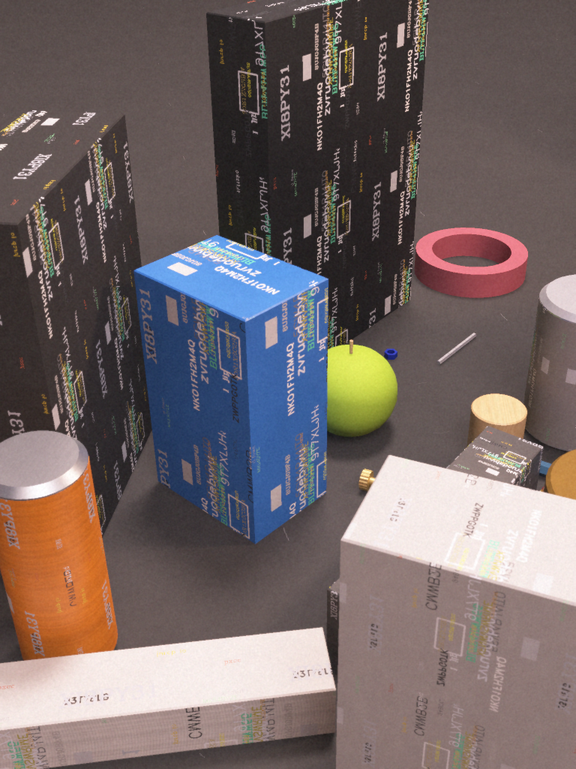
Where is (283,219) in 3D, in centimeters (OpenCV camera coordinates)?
(-0.4, -11.9, 67.2)

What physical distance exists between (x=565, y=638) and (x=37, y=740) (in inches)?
10.62

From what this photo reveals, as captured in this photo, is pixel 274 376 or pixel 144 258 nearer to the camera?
pixel 274 376

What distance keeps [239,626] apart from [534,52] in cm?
139.4

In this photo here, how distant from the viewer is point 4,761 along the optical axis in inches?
17.86

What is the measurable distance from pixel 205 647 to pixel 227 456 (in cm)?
13.0

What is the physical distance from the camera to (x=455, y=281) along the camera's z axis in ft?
2.84

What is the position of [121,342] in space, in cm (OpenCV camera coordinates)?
(-11.0, -2.7, 61.2)

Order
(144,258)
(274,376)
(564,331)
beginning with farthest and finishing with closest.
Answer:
(144,258), (564,331), (274,376)

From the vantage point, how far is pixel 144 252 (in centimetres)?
96.5

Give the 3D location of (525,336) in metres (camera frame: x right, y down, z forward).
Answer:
(0.206, -0.042, 0.810)

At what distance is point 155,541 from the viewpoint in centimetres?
59.8

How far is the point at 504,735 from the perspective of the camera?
34.3 centimetres

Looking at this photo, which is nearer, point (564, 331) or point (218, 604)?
point (218, 604)

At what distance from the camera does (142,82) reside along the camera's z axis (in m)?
1.51

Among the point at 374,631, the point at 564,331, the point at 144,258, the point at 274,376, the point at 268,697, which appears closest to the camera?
the point at 374,631

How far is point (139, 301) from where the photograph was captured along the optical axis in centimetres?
57.0

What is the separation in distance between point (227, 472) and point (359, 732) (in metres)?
0.23

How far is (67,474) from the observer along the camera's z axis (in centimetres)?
44.3

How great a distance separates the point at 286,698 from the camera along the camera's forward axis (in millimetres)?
456

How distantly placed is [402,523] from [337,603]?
17.8 centimetres

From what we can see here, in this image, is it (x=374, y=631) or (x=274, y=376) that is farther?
(x=274, y=376)

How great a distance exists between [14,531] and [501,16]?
1.75 metres
